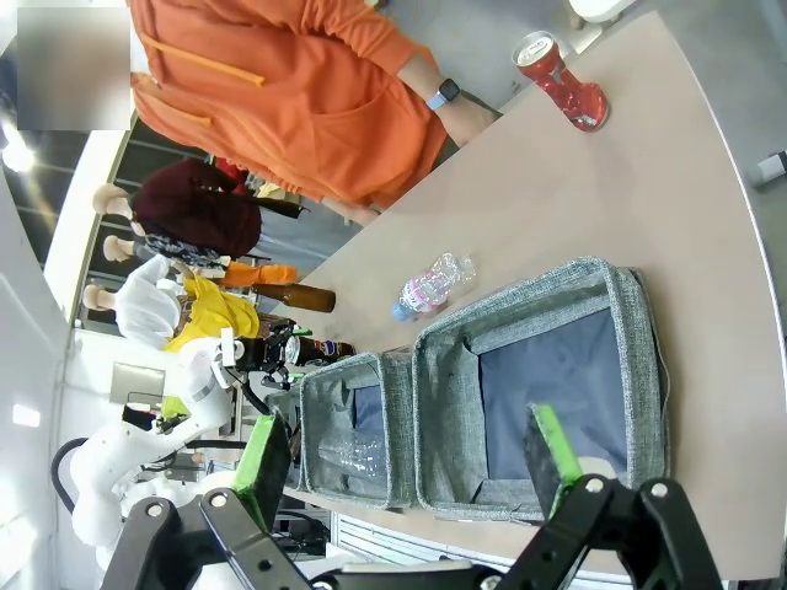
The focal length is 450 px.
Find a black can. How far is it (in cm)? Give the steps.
Position in the image: (304, 350)
Endpoints: (285, 350), (354, 350)
Apparent size = 354 - 285 = 69 px
Real size: about 13.9 cm
Distance from the camera = focal length * real size / apparent size = 450 * 13.9 / 69 = 90.7 cm
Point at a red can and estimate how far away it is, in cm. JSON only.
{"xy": [583, 103], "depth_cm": 42.8}
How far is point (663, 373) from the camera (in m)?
0.326
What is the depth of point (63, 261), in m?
4.674
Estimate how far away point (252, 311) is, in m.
2.727
